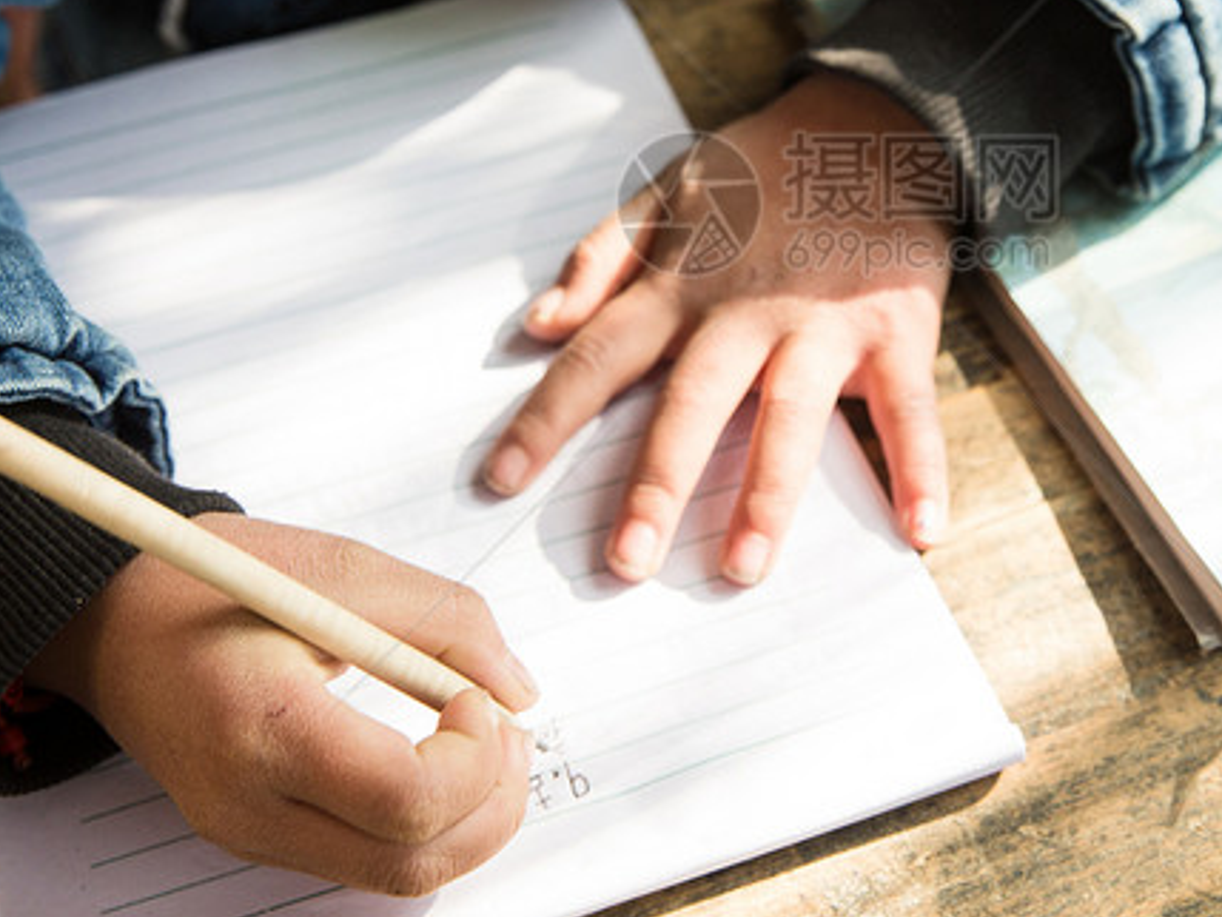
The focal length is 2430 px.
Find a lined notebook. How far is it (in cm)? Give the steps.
Position in the image: (383, 428)
Endpoints: (280, 44), (588, 907)
Size in the image = sqrt((588 - 280)^2 + (907 - 44)^2) = 916 px
Physical size ≈ 21.4 cm
Depth = focal length * physical size / size in the image = 2430 * 21.4 / 916 = 56.8 cm
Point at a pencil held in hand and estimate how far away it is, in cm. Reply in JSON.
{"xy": [52, 474], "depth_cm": 42.3}
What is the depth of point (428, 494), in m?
0.56
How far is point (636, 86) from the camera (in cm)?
66.5
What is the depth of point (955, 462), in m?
0.58
